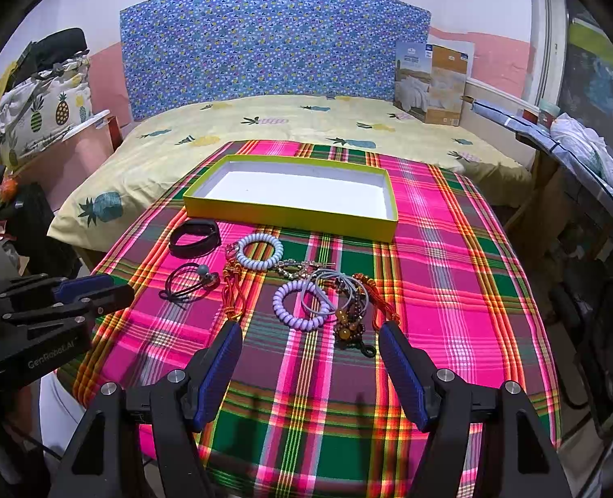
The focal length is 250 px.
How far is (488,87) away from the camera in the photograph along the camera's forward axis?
0.93 m

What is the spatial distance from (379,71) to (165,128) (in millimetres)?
1358

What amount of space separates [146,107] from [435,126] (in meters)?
1.76

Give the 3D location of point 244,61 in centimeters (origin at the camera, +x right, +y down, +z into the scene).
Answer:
(-36.4, -110.5, 113.4)

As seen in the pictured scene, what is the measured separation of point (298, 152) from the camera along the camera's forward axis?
0.50 meters

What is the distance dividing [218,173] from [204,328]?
0.927 feet

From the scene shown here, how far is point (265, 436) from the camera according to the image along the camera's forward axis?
139 mm

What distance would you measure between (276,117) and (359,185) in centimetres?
81.9

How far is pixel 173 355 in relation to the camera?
17.9 centimetres

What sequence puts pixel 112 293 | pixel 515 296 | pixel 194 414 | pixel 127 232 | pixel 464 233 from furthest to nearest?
pixel 464 233 > pixel 127 232 > pixel 515 296 > pixel 112 293 > pixel 194 414

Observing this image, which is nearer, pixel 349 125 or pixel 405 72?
pixel 349 125

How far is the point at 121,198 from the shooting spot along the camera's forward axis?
54.5cm

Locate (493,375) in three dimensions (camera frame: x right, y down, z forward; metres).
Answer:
(0.180, 0.119, 0.167)

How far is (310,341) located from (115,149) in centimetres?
149.4

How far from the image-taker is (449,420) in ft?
0.17

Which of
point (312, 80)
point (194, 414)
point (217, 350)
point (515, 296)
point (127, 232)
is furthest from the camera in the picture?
point (312, 80)

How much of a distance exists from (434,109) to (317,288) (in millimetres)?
1490

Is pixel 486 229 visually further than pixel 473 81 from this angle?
No

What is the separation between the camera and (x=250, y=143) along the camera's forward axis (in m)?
0.54

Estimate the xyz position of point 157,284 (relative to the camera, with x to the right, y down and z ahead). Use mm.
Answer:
(-162, 37, 236)

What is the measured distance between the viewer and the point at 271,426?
145 mm

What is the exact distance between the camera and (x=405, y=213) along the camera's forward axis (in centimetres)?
35.0

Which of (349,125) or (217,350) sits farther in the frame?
(349,125)
